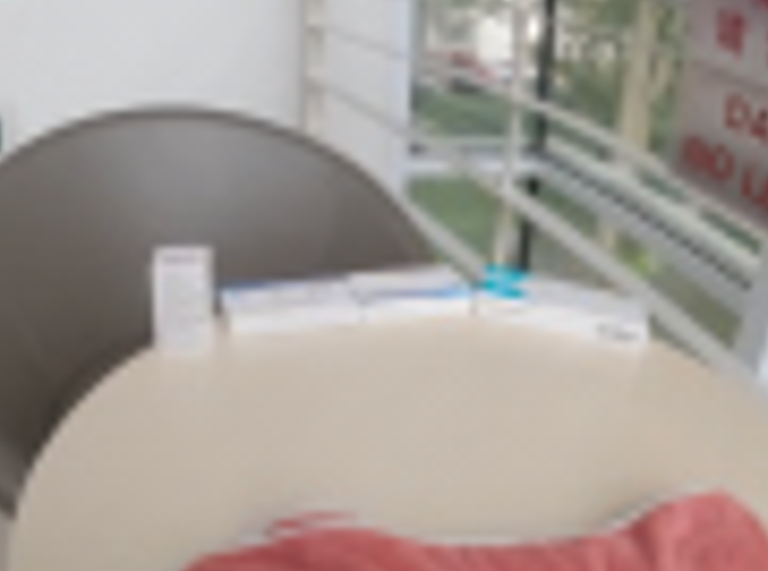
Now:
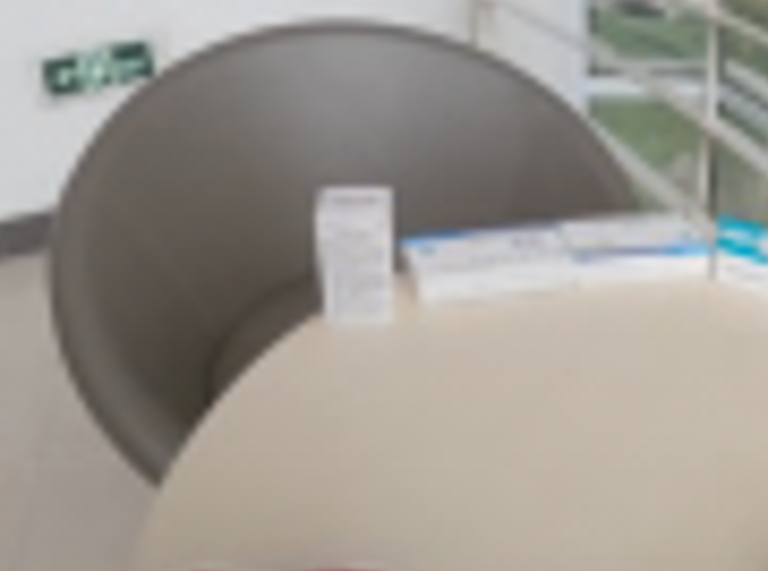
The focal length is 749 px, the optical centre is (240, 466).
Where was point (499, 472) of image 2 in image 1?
[291, 450]
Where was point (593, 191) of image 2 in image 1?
[390, 252]
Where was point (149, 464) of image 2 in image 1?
[1, 496]
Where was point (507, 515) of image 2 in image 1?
[297, 478]
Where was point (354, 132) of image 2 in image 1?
[184, 207]
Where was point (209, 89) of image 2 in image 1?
[59, 164]
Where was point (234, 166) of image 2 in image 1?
[77, 235]
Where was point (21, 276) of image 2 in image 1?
out of view
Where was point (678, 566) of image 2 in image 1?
[430, 507]
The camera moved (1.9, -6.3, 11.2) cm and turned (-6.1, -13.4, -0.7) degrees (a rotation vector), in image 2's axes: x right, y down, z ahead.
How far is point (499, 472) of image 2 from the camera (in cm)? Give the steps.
Same point in image 1: (291, 450)
Lens distortion: too large to triangulate
Estimated depth ~ 34.8 cm
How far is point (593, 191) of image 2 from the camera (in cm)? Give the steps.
Same point in image 1: (390, 252)
Lens distortion: too large to triangulate
Estimated depth ~ 91.6 cm
